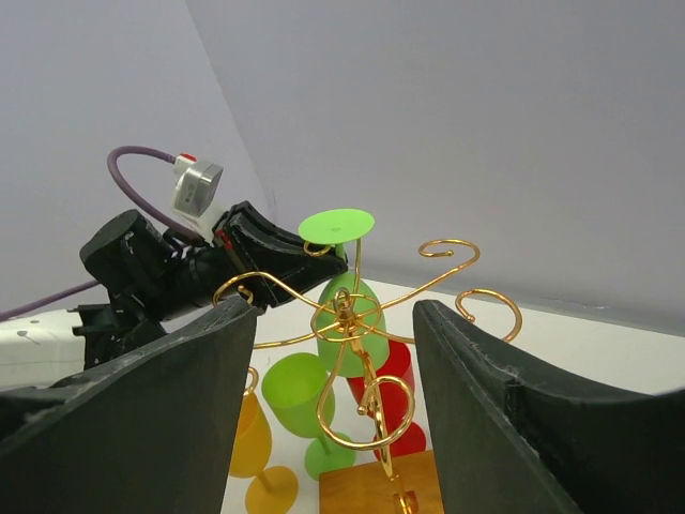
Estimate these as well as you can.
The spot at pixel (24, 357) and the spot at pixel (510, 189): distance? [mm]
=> The vector from the spot at pixel (24, 357) to the spot at pixel (510, 189) has a length of 652 mm.
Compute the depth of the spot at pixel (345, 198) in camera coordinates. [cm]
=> The camera is separated from the spot at pixel (345, 198) by 89.0 cm.
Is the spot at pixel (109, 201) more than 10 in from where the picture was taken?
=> Yes.
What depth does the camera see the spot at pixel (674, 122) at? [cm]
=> From the lens, the spot at pixel (674, 122) is about 49.7 cm away.
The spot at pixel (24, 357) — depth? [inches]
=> In camera coordinates, the spot at pixel (24, 357) has a depth of 13.7 in.
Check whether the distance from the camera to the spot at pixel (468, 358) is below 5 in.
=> Yes.
